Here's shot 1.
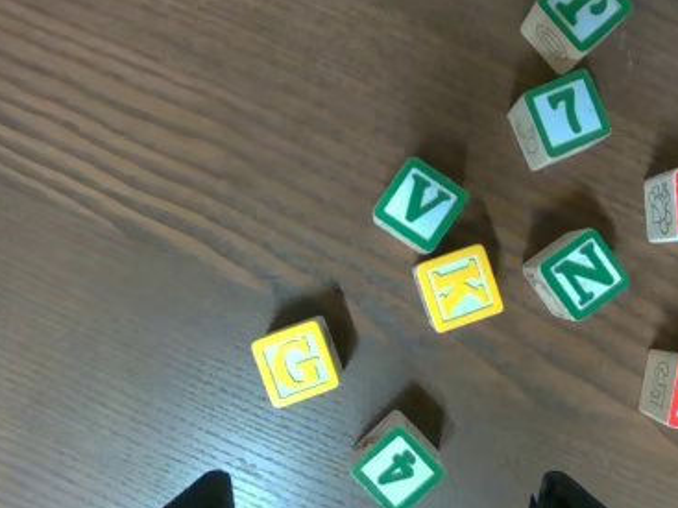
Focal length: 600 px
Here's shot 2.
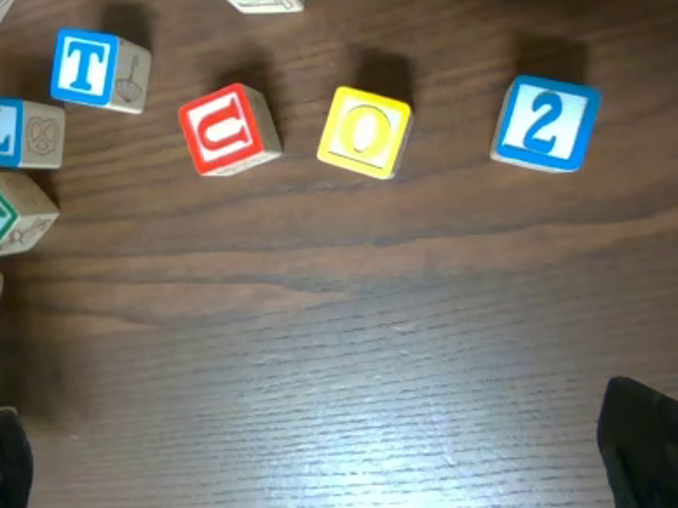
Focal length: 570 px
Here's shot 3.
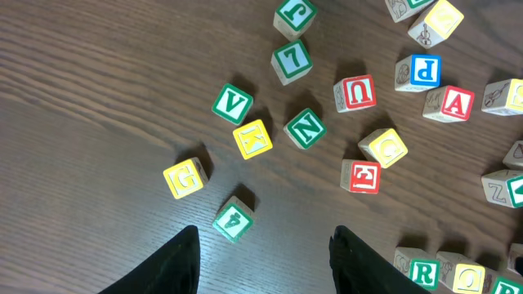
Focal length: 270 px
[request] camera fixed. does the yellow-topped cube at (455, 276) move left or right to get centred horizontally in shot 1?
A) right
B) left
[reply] B
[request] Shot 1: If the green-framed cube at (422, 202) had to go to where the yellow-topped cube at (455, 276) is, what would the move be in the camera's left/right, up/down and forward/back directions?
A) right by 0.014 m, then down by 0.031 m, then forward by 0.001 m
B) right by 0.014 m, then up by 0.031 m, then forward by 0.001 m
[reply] A
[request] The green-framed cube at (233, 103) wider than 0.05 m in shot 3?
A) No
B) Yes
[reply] A
